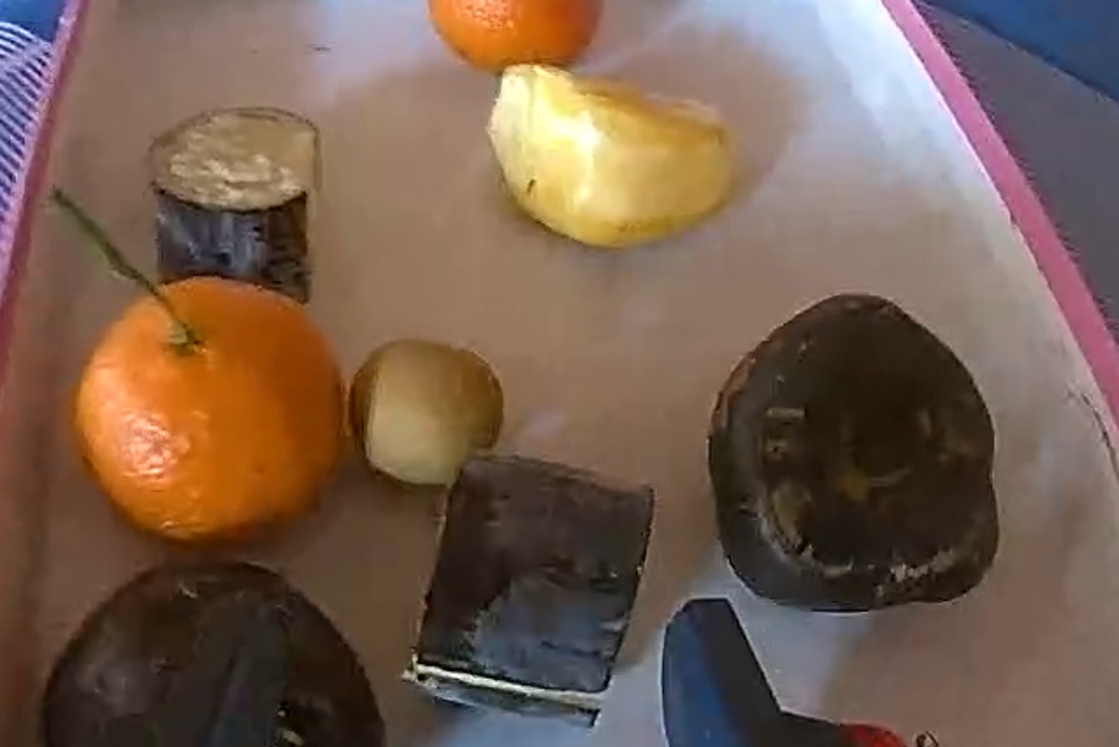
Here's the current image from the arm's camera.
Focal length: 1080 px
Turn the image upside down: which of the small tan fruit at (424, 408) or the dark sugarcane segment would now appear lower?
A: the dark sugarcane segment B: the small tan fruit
B: the small tan fruit
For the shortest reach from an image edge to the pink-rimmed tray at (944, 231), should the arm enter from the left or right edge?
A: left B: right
B: right
